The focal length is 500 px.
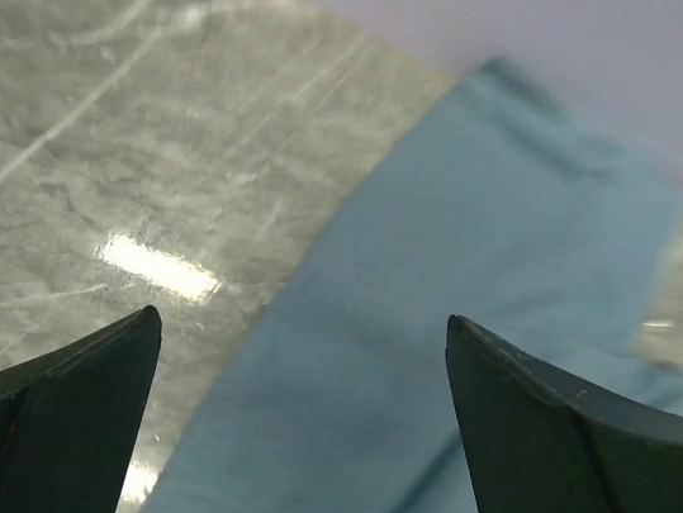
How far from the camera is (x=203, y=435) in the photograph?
0.28m

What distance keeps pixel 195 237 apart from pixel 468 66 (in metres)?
0.20

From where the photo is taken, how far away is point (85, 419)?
0.10 m

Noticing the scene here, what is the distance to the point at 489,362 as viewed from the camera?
111 mm

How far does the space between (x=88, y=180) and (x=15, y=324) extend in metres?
0.09

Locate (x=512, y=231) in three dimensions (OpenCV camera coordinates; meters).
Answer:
(0.113, -0.017, 0.332)

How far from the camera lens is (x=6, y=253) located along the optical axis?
0.26 metres

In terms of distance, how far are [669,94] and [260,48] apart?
23.4 cm

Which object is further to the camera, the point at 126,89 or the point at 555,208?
the point at 555,208

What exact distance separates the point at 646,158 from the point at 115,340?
0.35 metres

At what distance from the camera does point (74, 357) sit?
10.1 cm

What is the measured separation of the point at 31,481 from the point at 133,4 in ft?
0.95

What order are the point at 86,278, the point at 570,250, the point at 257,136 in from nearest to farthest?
the point at 86,278 → the point at 257,136 → the point at 570,250

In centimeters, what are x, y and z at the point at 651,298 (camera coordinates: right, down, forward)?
(21.7, 2.9, 35.2)

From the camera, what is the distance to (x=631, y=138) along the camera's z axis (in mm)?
325

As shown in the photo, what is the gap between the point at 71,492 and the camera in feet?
0.31

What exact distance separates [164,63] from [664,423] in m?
0.30

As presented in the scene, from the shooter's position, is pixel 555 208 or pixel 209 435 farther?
pixel 555 208

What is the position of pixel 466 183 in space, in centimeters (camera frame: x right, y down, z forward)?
(8.2, -4.8, 32.8)

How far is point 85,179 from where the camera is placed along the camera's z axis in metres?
0.28

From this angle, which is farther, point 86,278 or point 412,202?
point 412,202

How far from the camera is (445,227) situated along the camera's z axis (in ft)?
1.06

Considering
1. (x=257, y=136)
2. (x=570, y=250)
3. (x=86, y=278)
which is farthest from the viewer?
(x=570, y=250)
